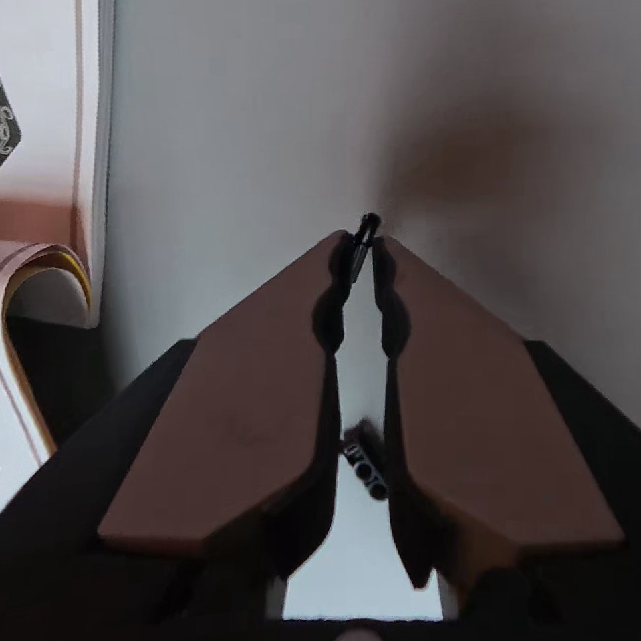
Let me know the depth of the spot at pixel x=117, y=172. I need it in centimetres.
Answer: 18.5
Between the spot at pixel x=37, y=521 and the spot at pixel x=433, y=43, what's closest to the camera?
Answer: spot at pixel x=37, y=521
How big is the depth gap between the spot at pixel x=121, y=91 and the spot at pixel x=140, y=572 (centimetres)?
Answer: 11.3
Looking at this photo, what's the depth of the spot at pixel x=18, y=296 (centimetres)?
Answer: 19.4
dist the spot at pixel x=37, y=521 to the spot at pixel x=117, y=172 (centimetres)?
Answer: 14.0
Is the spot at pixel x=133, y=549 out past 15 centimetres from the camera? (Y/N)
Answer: N
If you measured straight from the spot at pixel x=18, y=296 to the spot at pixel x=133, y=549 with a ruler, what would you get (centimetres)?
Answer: 15.5
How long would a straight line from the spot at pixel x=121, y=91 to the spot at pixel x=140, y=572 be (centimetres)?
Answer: 16.0
